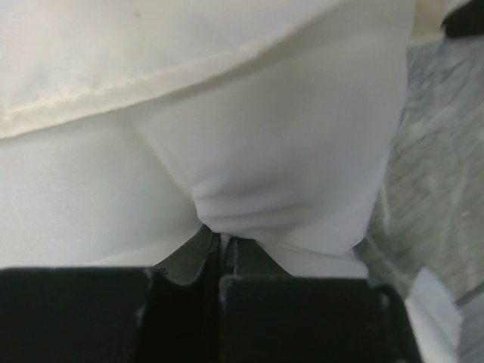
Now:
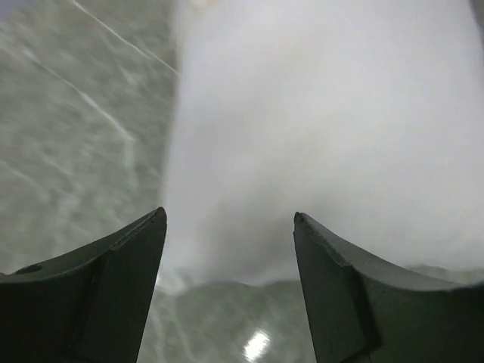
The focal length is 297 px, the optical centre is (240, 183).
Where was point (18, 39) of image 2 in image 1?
out of view
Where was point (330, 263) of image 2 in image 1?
on the gripper
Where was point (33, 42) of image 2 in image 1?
out of view
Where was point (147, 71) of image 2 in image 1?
out of view
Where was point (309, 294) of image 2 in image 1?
on the gripper
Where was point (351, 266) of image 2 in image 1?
on the gripper
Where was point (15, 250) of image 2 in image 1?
out of view
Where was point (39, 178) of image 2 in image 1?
out of view
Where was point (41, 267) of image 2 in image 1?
on the gripper
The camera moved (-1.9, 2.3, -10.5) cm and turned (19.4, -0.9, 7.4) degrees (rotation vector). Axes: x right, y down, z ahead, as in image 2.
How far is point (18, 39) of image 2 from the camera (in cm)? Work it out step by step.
In image 1: out of view, so can't triangulate
Depth by eye: about 40.8 cm
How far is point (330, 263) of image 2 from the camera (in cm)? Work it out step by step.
In image 1: it moves with the camera, so can't triangulate
Depth by eye: about 9.1 cm
